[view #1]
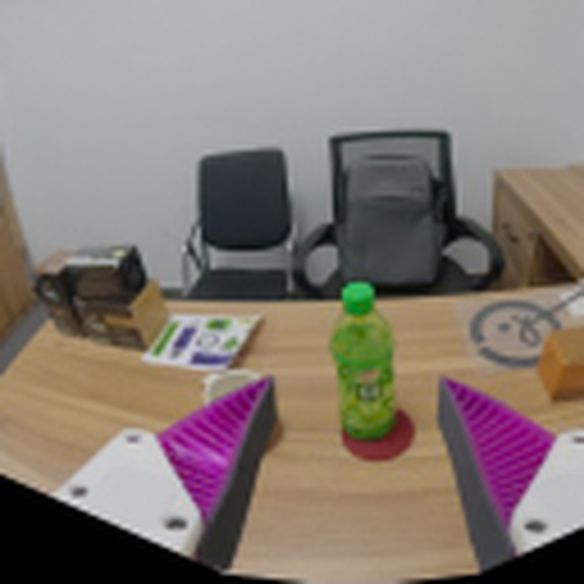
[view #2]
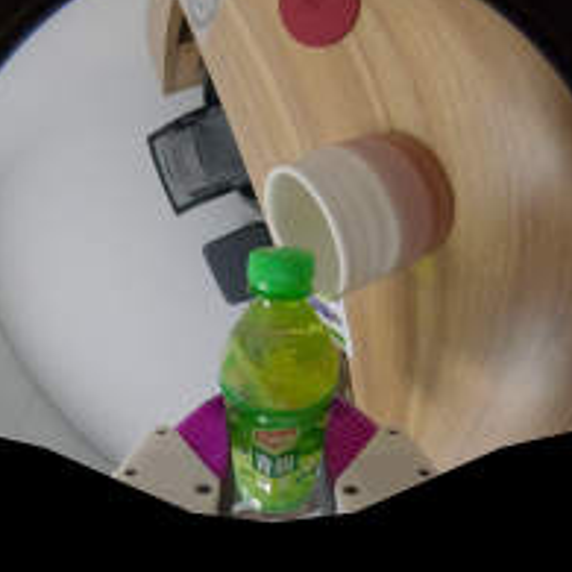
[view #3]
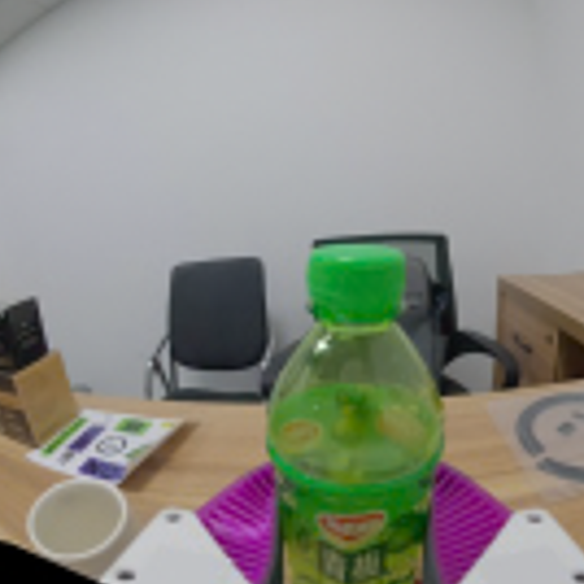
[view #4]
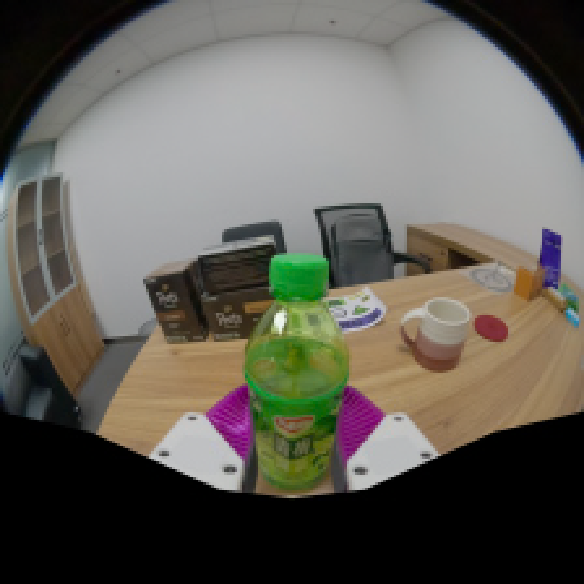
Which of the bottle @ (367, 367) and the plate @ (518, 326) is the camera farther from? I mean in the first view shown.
The plate is the more distant one.

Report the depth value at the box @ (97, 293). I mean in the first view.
I'd say 62.2cm.

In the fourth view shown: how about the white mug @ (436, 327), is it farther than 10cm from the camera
yes

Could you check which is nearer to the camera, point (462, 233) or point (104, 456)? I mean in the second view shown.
Point (462, 233) is in front.

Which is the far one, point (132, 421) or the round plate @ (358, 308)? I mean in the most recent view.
The round plate @ (358, 308) is deeper.

